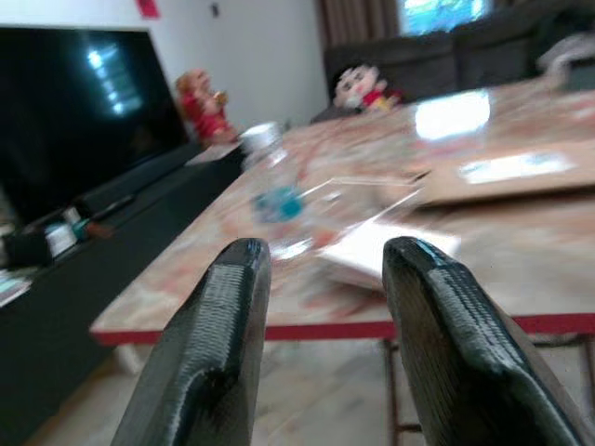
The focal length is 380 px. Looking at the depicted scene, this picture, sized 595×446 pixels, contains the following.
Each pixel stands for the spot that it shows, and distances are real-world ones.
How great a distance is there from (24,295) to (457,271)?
44.75 inches

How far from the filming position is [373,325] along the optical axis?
0.284m

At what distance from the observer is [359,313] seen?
0.295 m

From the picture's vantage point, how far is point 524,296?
0.270 meters

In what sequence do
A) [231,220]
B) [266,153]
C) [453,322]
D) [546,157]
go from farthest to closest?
1. [231,220]
2. [546,157]
3. [266,153]
4. [453,322]

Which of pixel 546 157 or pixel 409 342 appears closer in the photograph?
pixel 409 342

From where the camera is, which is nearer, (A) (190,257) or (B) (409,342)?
(B) (409,342)

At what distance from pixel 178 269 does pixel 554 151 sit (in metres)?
0.480

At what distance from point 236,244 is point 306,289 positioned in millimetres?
263

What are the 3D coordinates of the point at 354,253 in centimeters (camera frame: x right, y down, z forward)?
(4.9, 2.8, 33.3)

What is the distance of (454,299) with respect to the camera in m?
0.064

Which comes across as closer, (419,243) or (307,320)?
(419,243)

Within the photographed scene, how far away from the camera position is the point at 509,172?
1.415 ft

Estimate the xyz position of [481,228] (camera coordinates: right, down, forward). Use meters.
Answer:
(0.176, 0.007, 0.365)

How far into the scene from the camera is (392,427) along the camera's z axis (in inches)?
30.40

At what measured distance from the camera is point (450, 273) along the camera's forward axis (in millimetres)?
71

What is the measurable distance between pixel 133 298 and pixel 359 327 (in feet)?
0.866

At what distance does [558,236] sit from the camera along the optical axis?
323 millimetres

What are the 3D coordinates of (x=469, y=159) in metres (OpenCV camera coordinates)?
(0.239, -0.086, 0.527)

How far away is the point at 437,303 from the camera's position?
6.5 cm

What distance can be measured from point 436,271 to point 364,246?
0.271 metres

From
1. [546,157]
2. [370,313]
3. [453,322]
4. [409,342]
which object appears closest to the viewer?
[453,322]

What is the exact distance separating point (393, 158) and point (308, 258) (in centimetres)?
31.7
